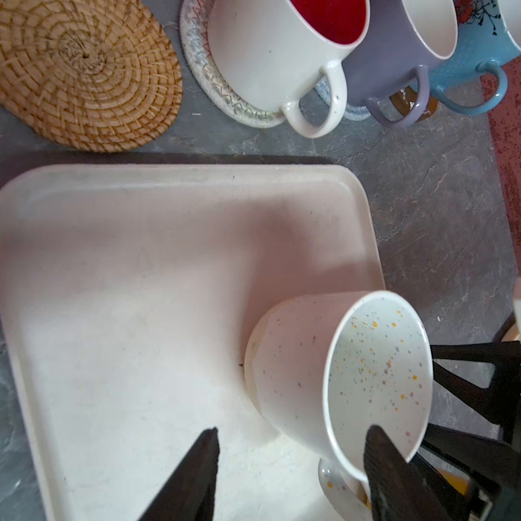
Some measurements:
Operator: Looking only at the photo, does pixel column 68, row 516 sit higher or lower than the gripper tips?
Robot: lower
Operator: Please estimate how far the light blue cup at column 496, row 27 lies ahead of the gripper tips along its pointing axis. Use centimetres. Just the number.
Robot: 27.6
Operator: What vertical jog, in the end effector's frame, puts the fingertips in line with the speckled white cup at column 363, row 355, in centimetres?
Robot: down by 5.8
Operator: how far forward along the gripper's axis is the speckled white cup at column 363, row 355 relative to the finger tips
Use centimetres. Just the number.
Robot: 10.4
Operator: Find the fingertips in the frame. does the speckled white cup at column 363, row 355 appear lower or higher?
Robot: higher
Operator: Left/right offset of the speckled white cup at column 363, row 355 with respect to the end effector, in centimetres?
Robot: right by 5.2
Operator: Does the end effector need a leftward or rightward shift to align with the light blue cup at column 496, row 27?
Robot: right
